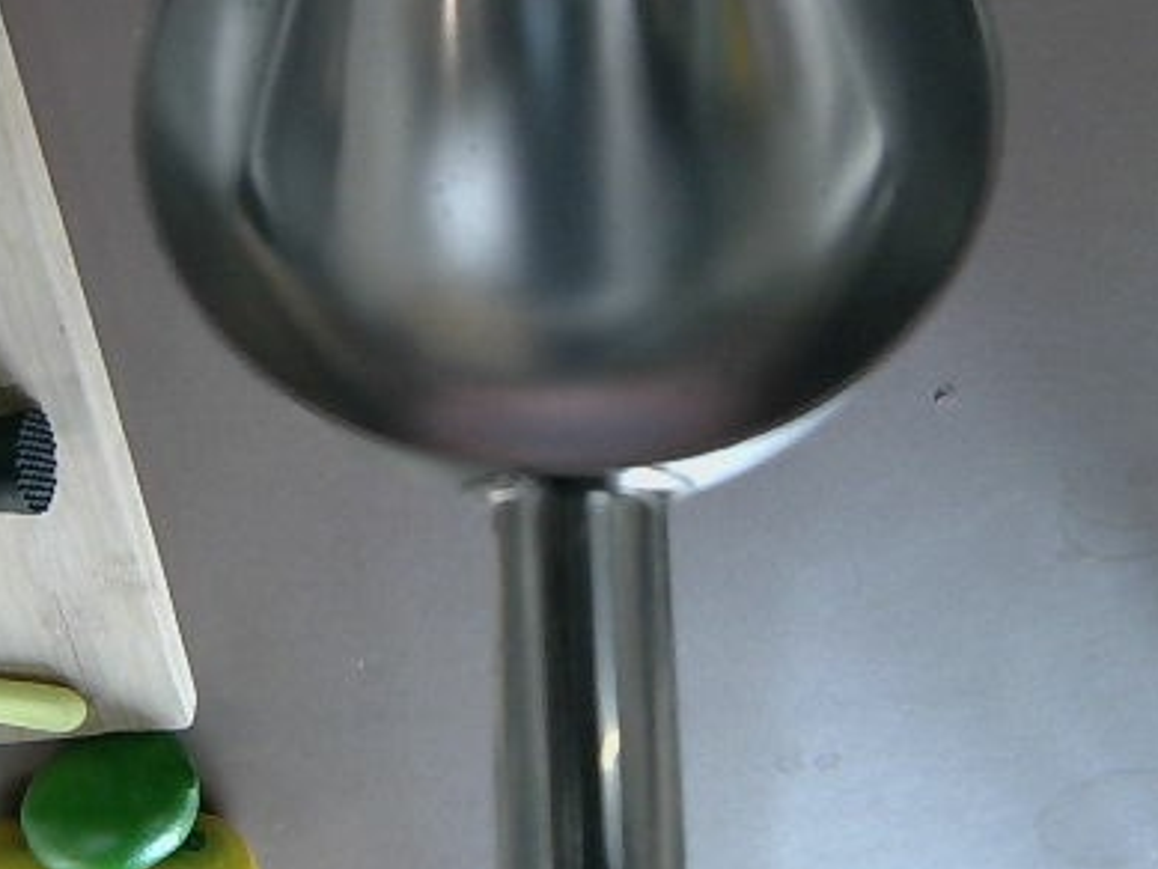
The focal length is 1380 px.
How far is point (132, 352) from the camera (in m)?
0.435
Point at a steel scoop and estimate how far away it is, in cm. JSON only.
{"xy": [570, 96], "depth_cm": 13.1}
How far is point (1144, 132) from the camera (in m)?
0.402
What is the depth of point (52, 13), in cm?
37.1
